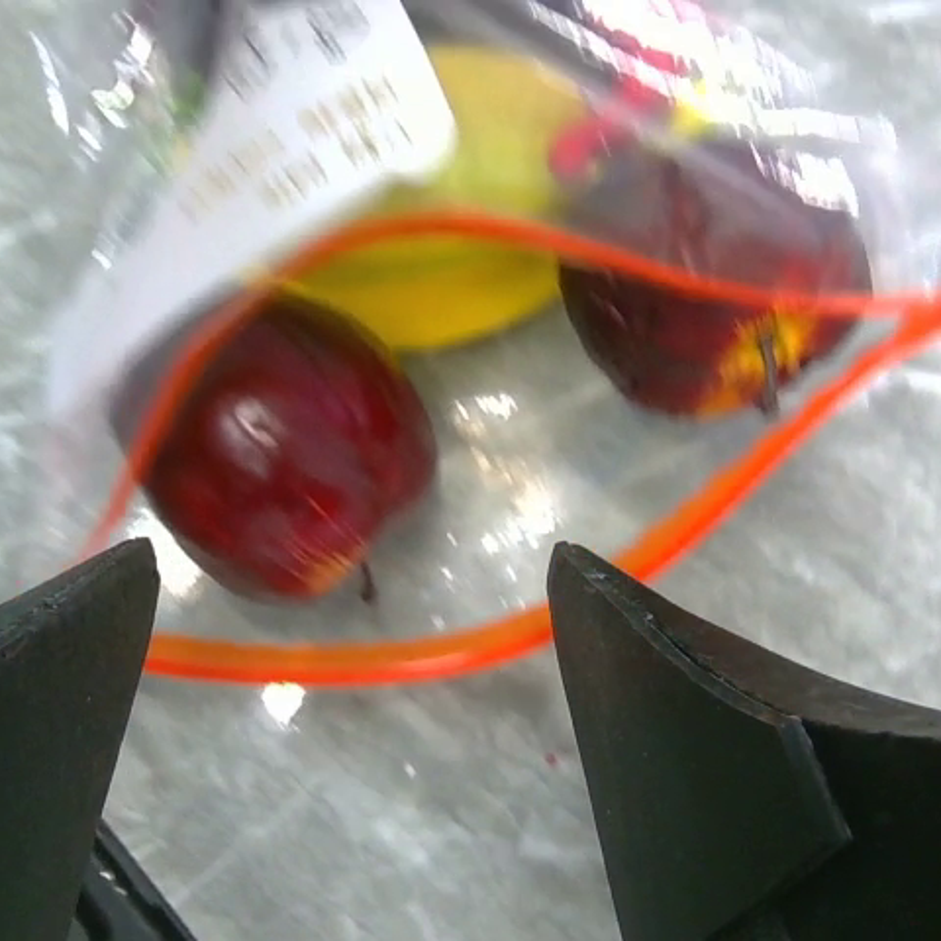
<question>which way does the dark red apple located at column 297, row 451 move in the image to get to the yellow round fruit located at column 424, row 293, up or down?
a. down b. up</question>
<answer>b. up</answer>
<question>Choose left or right: where is the gripper relative to the yellow round fruit located at column 424, row 293 in the picture?
a. left b. right</question>
<answer>a. left</answer>
<question>For horizontal centring in the photo, must the dark red apple travel left or right?
a. left b. right</question>
<answer>b. right</answer>
<question>After a forward step of 2 centimetres, would the gripper's fingertips sit short of the dark red apple?
a. No b. Yes</question>
<answer>b. Yes</answer>
